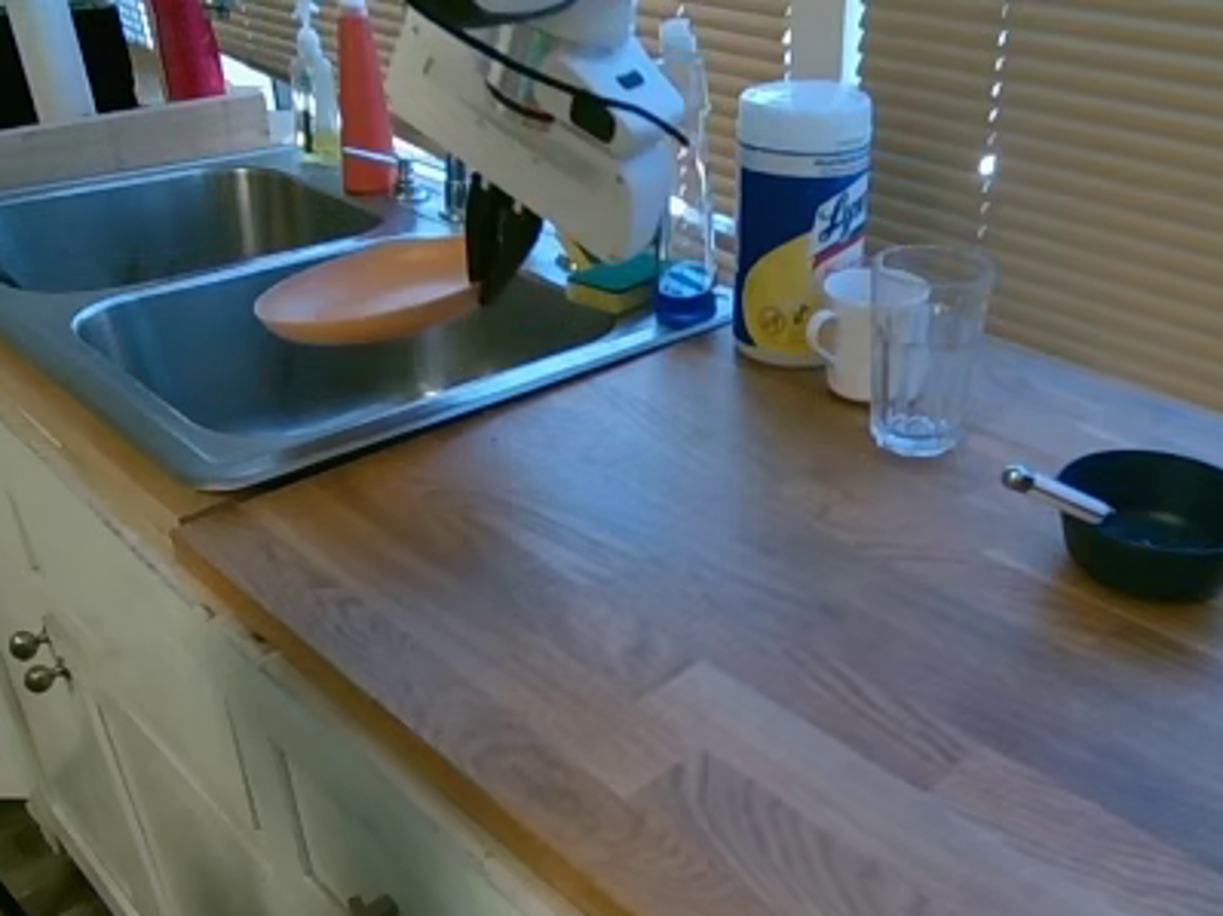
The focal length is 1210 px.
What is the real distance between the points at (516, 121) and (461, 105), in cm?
4.1
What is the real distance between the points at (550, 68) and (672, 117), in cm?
7.8
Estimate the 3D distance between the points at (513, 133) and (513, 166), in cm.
2.1
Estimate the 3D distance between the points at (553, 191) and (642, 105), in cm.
8.6
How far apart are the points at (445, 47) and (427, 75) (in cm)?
2.6
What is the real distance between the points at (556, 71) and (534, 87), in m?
0.018
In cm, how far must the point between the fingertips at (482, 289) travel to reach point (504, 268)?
3.4
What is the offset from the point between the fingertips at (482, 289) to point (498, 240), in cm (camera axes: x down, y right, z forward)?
-2.3, 1.9, -4.6
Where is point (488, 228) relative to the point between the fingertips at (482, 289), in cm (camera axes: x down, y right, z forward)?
-3.1, 1.3, -4.6
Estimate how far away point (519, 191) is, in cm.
76.6
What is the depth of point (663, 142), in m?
0.732
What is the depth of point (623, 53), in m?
0.707
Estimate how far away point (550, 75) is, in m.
0.684
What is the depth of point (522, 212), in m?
0.782
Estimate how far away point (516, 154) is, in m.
0.751
